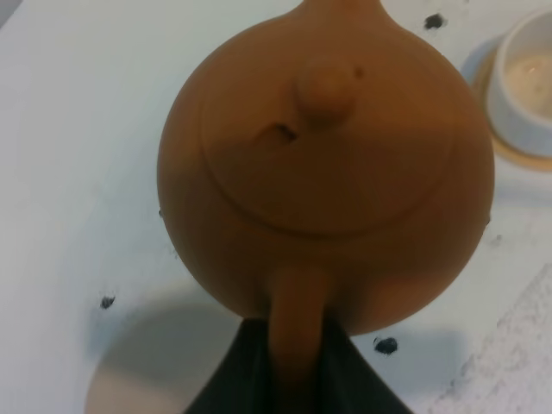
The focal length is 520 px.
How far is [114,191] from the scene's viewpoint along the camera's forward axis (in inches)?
12.25

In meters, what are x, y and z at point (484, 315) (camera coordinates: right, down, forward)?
(0.093, 0.049, 0.236)

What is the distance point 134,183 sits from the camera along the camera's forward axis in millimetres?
309

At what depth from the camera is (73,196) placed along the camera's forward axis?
1.046ft

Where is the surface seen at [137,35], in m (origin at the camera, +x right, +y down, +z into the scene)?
(-0.088, -0.107, 0.335)

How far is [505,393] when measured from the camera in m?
0.226

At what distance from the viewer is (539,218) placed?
23.9cm

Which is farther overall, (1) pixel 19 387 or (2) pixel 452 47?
(1) pixel 19 387

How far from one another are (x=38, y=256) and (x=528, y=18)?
0.936 ft

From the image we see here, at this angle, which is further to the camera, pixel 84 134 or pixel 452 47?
pixel 84 134

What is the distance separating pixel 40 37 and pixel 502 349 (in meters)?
0.338

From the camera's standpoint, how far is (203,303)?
0.906 ft

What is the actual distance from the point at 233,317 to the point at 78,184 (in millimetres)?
131

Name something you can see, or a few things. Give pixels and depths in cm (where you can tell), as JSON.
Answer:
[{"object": "teapot", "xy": [324, 163]}, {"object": "pale beige coaster", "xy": [117, 393], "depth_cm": 27.8}]

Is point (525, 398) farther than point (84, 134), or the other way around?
point (84, 134)

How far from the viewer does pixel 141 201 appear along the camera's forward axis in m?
0.304

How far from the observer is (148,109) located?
1.045ft

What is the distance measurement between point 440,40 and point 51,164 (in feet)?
0.786
